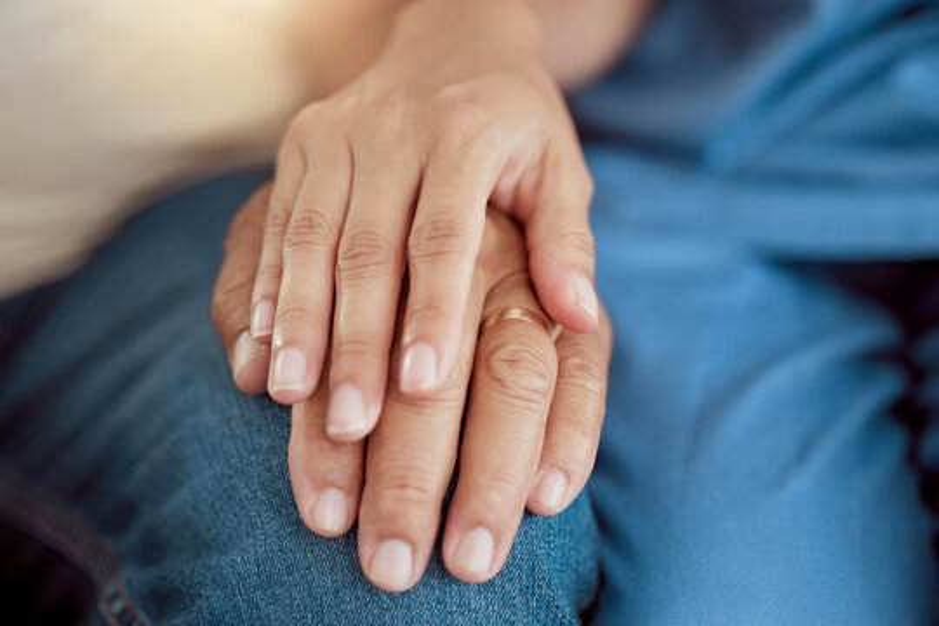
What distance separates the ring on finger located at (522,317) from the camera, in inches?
11.3
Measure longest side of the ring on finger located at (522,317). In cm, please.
2.0
